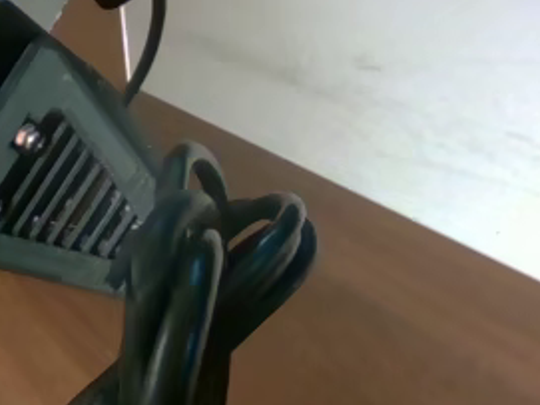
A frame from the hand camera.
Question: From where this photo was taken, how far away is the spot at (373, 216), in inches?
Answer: Looks like 32.4in.

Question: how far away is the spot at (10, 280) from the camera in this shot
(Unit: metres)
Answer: 0.692m.

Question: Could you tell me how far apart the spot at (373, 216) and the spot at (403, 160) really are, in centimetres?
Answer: It comes to 7.8cm.

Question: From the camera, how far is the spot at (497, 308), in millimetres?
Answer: Close to 690mm.

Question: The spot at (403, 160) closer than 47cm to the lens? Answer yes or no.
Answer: No.

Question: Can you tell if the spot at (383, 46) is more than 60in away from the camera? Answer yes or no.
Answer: No.

